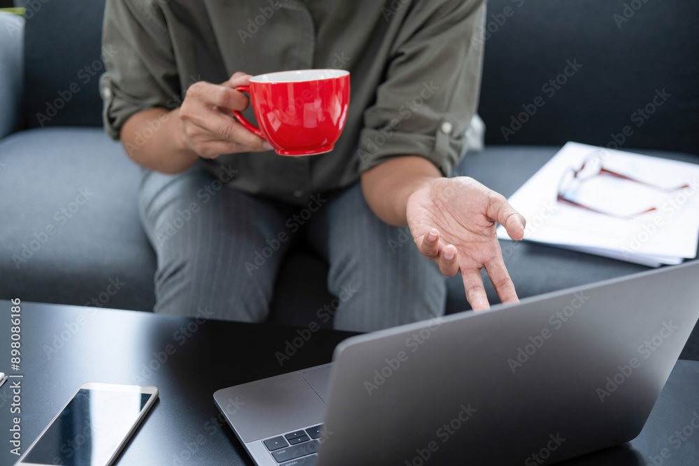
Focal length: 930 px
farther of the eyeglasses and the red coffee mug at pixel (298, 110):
the eyeglasses
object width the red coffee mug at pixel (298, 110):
11 cm
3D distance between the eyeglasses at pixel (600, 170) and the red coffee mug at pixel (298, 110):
63 cm
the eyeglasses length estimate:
18 cm
